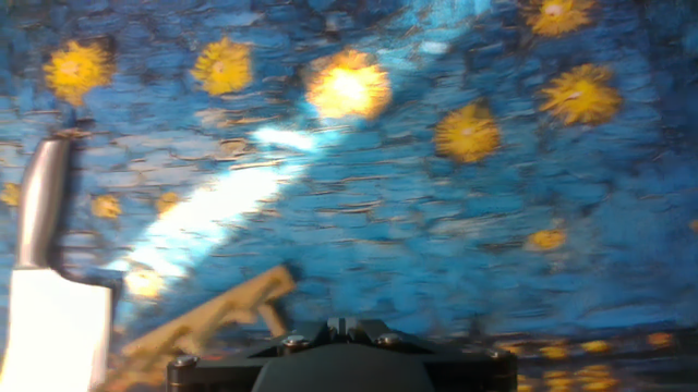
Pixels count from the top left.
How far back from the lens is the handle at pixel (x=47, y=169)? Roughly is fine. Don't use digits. Forty centimetres
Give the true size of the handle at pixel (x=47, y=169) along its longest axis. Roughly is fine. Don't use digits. Eleven centimetres
